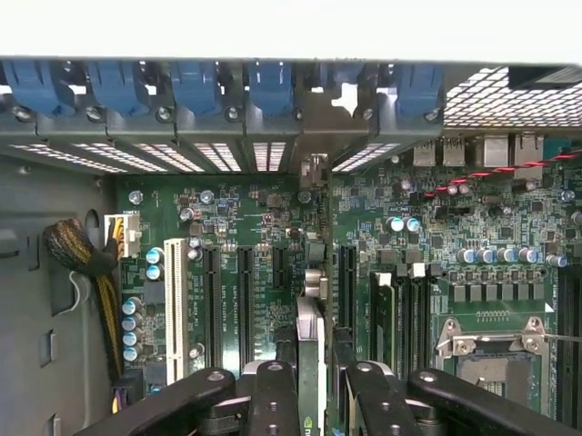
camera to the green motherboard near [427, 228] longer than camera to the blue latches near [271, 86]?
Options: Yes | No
Yes
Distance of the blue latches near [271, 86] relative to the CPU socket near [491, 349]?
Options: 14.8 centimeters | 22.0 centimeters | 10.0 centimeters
22.0 centimeters
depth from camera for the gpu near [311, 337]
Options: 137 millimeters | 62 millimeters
137 millimeters
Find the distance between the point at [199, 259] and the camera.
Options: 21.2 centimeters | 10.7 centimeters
21.2 centimeters
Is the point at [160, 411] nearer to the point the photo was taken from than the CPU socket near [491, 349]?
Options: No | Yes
Yes
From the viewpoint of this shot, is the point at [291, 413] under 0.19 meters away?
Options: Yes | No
Yes
